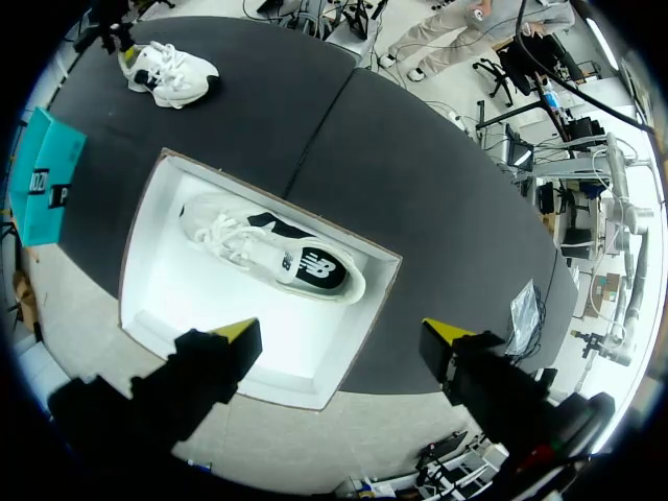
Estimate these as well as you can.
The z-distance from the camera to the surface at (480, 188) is 47.6 cm.
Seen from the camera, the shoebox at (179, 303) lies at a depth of 31.0 cm.
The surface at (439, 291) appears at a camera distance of 45.9 cm.
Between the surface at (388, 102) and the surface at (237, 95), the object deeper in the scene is the surface at (388, 102).
